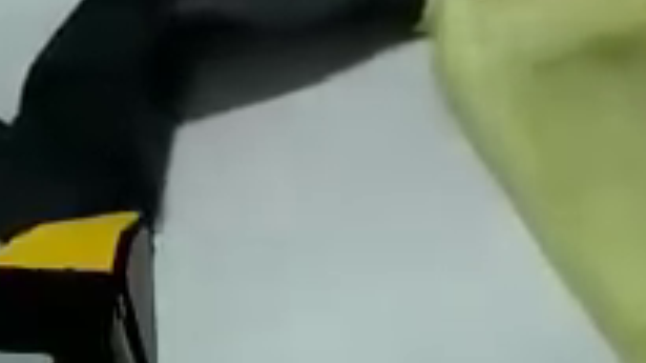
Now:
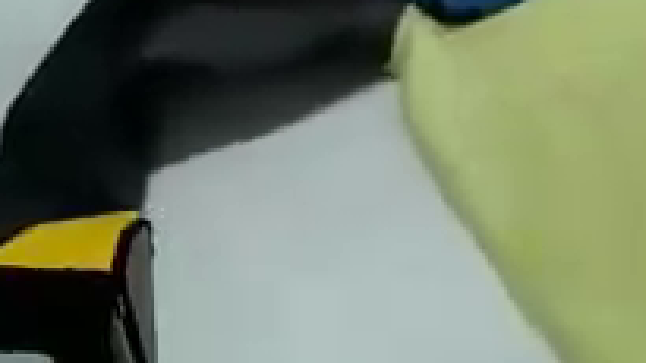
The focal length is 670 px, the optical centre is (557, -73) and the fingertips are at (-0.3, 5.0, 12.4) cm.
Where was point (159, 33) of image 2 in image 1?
out of view
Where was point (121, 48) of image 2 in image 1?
[152, 4]
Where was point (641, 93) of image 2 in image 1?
out of view
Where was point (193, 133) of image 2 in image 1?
[224, 90]
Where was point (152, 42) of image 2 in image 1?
out of view
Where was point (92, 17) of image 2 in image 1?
out of view
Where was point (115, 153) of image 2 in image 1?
[145, 106]
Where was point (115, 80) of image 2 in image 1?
[147, 34]
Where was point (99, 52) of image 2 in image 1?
[128, 8]
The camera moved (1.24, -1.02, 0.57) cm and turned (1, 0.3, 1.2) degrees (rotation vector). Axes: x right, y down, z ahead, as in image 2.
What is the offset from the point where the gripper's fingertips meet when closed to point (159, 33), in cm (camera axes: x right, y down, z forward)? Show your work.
In image 1: out of view, so can't triangulate
Depth: about 26.9 cm
Right of the camera: about -18.5 cm
Down from the camera: about 4.9 cm
From the fingertips = (right, down, depth) - fingertips = (-18.5, 4.9, 26.9) - (-0.3, 5.0, 12.4) = (-18.2, -0.1, 14.5) cm
Between the fingers? no
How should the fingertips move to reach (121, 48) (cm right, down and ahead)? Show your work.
In image 1: (152, 4)
Lens distortion: too large to triangulate
Depth: about 25.3 cm
Right of the camera: about -19.8 cm
Down from the camera: about 5.5 cm
From the fingertips = (right, down, depth) - fingertips = (-19.8, 5.5, 25.3) - (-0.3, 5.0, 12.4) = (-19.5, 0.5, 12.9) cm
Between the fingers? no
